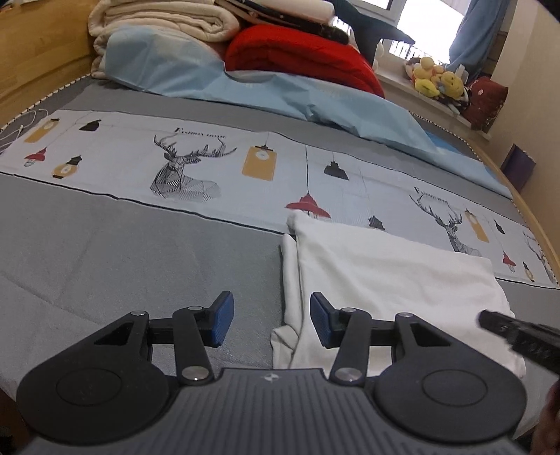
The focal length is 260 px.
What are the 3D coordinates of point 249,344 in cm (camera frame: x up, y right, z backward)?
(-12.1, -2.8, -26.9)

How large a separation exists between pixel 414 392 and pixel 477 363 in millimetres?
26

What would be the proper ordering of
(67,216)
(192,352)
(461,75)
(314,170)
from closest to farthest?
(192,352)
(67,216)
(314,170)
(461,75)

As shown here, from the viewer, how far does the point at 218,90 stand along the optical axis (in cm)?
70.3

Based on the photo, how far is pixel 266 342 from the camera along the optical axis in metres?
0.28

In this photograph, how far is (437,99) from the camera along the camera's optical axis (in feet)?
3.83

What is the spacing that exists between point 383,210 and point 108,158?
566mm

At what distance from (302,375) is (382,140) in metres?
0.82

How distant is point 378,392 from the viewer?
5.1cm

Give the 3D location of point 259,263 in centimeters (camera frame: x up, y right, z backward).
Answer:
(-3.7, -2.0, -34.9)

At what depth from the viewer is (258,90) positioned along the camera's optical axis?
0.73m

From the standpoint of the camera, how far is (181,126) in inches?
21.79

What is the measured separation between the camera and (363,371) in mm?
61

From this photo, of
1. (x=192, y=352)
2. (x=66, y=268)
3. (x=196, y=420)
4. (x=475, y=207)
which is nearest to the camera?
(x=196, y=420)

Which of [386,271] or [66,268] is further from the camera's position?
[386,271]

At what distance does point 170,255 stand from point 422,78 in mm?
1581

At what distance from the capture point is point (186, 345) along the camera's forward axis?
7.3cm

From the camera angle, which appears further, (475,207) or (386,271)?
(475,207)

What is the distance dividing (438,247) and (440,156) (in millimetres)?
501

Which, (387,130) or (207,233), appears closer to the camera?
(207,233)

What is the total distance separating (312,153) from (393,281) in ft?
1.18

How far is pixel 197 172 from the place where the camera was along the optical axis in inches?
17.66

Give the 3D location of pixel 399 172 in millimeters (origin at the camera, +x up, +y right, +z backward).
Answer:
(173, 341, -642)
